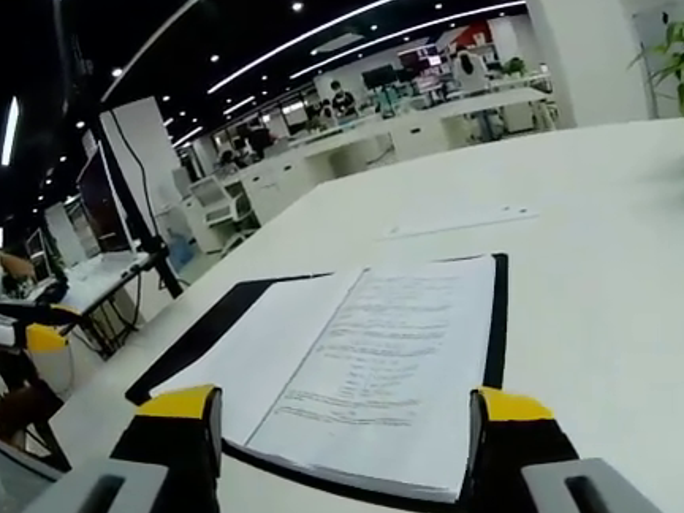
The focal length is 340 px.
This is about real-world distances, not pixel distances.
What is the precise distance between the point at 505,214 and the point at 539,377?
1.095 feet

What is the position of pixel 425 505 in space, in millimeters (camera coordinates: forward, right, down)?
(169, 54, 163)

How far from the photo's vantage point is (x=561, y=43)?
172.4 centimetres

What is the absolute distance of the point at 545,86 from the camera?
3906 mm

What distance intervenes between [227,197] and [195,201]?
0.466 meters

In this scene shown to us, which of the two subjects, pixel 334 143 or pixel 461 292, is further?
pixel 334 143

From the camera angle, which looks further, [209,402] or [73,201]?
[73,201]

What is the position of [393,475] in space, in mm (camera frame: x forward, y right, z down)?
(185, 34, 145)

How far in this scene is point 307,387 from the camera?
30.1cm

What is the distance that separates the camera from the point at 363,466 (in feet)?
0.657

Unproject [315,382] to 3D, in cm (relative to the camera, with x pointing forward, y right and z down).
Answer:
(30.4, -2.5, 12.0)

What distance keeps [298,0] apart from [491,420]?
16.548 feet

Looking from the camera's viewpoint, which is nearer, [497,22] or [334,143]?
[334,143]

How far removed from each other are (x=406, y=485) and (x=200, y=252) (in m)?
4.103

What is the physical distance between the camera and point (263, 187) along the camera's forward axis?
2914 mm

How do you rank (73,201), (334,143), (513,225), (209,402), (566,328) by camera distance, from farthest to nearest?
(73,201)
(334,143)
(513,225)
(566,328)
(209,402)

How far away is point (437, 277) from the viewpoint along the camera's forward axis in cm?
39.4

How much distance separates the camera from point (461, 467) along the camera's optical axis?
0.175 m

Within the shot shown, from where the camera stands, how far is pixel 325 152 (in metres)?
3.086

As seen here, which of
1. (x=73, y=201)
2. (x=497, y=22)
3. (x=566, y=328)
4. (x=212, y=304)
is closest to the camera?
(x=566, y=328)

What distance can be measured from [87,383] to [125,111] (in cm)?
490.5

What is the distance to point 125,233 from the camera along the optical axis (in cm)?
55.3

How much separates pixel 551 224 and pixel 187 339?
591 mm
